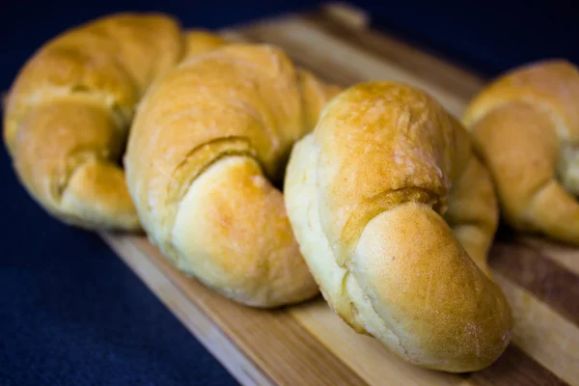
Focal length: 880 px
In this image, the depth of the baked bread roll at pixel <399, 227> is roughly 266 mm.
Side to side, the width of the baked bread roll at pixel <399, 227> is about 61 mm.
